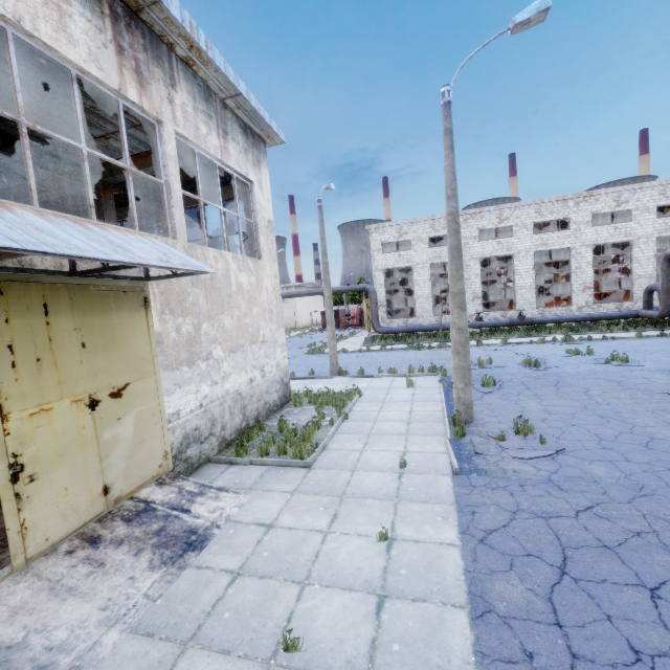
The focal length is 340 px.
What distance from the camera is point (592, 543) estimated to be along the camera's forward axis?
4598 millimetres

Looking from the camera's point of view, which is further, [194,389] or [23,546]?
[194,389]

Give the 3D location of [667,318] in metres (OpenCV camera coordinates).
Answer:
(26.49, -1.29, 26.70)

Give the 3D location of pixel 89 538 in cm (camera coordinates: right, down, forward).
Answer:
(-376, 312, 513)

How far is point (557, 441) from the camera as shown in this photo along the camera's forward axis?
7.75m

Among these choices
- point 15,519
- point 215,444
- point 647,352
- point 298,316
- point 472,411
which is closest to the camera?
point 15,519

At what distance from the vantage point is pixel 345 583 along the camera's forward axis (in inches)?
169

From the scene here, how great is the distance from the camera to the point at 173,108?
25.8 ft

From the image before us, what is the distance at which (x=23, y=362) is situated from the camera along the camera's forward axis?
4660 mm

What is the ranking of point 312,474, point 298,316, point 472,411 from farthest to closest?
point 298,316 → point 472,411 → point 312,474

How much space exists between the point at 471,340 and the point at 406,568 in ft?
78.2

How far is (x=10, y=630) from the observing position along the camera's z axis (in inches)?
148

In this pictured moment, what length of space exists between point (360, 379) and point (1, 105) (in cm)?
1516

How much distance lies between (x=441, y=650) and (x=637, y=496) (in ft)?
14.7

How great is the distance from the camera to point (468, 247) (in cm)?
3147

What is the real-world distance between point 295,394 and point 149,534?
7149 mm

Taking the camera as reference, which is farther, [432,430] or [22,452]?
[432,430]

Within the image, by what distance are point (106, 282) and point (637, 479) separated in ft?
33.1

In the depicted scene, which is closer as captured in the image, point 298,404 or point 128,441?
point 128,441

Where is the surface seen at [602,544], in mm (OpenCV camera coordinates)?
(3643, 2859, 4562)

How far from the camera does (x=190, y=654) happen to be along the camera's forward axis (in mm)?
3564

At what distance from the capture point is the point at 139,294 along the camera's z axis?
21.7 ft

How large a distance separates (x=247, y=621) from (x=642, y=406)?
11.2 meters
